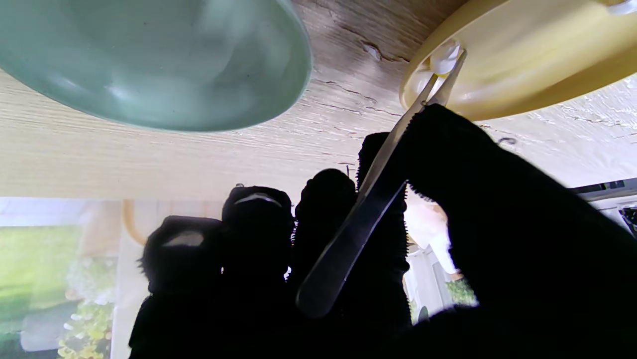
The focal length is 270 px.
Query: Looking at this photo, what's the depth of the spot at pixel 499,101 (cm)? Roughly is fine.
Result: 15 centimetres
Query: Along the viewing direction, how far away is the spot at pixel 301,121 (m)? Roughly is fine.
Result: 0.18 metres
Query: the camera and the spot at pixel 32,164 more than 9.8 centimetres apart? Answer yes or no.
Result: Yes
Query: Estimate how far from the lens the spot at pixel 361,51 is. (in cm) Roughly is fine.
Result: 12 centimetres
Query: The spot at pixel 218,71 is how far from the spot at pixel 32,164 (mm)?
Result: 221 millimetres
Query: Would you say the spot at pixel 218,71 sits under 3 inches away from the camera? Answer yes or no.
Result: No
